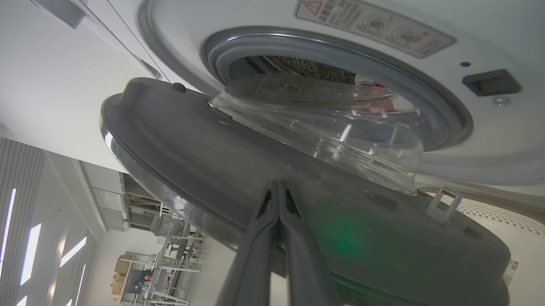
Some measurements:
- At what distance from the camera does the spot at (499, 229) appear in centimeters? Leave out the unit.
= 39.8
